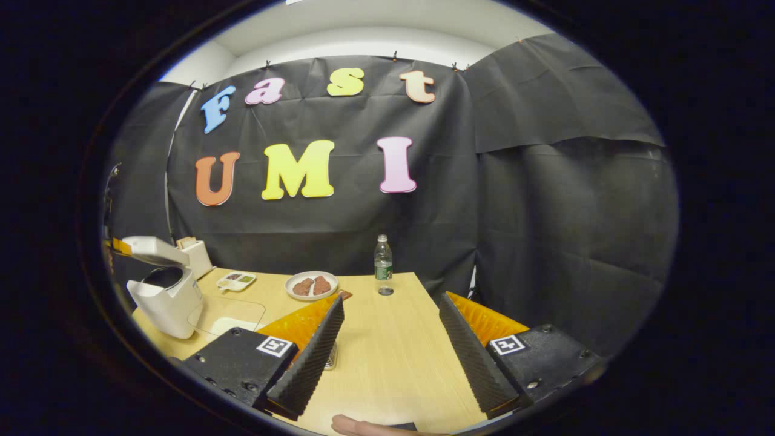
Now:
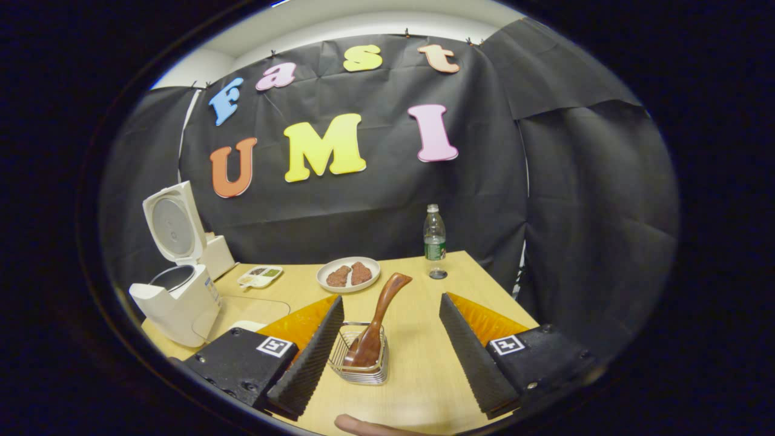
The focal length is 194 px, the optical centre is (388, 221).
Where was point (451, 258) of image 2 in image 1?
[400, 278]
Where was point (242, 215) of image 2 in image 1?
[221, 224]
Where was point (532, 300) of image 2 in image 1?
hidden
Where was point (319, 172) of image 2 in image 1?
[292, 193]
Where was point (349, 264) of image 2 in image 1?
[312, 277]
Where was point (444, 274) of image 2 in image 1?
[391, 291]
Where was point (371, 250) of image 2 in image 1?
[331, 266]
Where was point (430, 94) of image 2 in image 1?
[401, 124]
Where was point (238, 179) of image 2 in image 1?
[219, 190]
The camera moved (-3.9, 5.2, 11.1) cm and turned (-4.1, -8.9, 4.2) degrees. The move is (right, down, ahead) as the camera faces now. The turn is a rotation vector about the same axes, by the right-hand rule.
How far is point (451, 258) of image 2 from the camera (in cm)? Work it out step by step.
In image 1: (400, 278)
Lens distortion: too large to triangulate
Depth by eye ≈ 64.5 cm
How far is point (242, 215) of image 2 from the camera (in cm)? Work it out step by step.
In image 1: (221, 224)
Lens distortion: too large to triangulate
Depth by eye ≈ 72.2 cm
